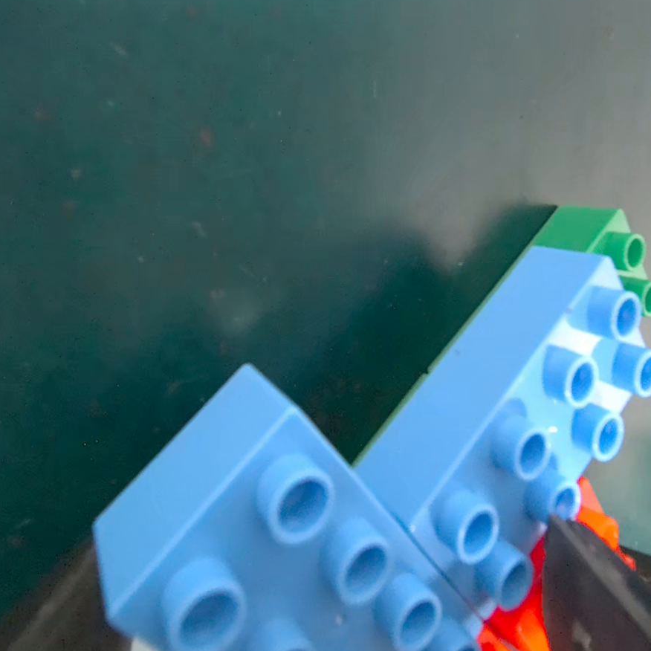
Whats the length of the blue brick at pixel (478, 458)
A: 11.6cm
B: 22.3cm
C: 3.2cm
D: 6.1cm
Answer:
D
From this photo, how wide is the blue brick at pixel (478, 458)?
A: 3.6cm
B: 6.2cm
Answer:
A
